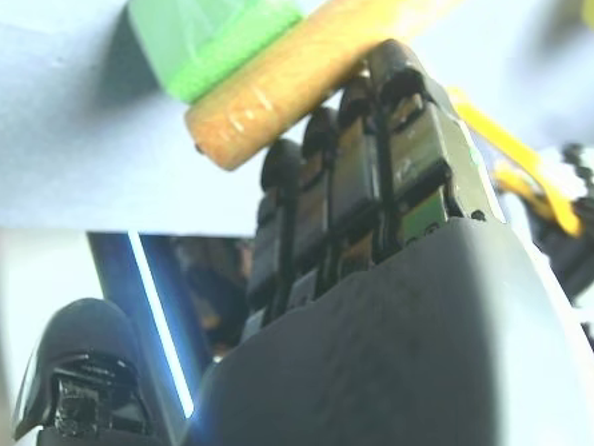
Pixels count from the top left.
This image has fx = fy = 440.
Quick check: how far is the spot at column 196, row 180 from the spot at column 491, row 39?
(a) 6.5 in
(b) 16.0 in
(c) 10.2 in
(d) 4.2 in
c
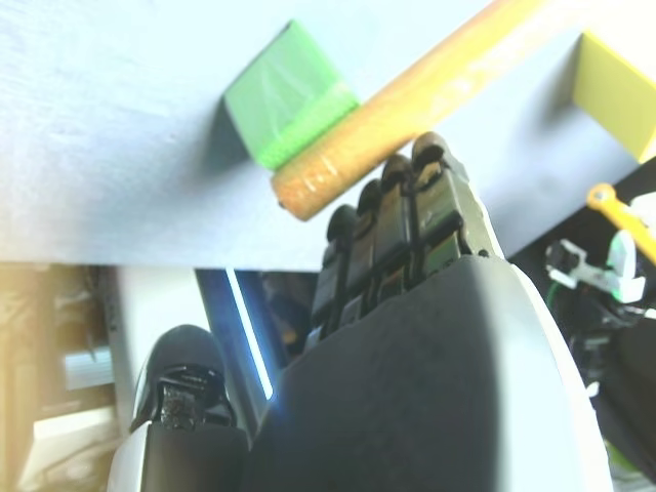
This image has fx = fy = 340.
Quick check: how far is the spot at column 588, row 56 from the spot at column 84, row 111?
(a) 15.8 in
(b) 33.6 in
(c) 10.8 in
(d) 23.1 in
a
